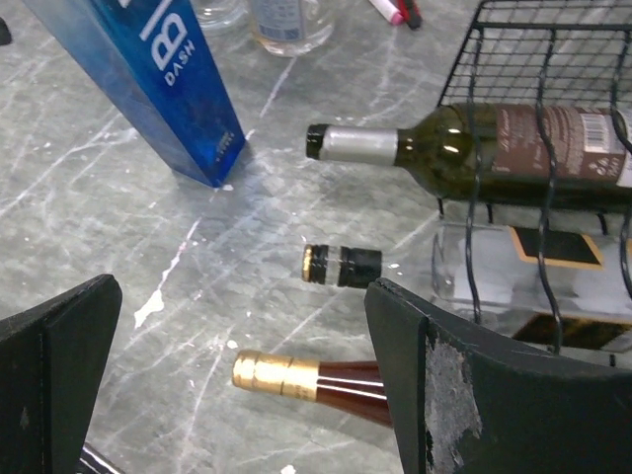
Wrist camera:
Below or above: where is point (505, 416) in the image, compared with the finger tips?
Point (505, 416) appears below the finger tips in the image.
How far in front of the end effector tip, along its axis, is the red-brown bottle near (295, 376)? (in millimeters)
35 millimeters.
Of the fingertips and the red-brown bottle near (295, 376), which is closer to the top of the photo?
The fingertips are nearer the top of the photo than the red-brown bottle near (295, 376).
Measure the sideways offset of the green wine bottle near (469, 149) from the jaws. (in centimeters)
Looks like 15.4 centimeters to the right.
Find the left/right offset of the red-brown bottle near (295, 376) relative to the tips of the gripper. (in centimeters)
I'd say 3.2 centimeters to the right.
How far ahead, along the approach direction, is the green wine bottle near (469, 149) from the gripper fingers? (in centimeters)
About 16.0 centimeters along the axis.
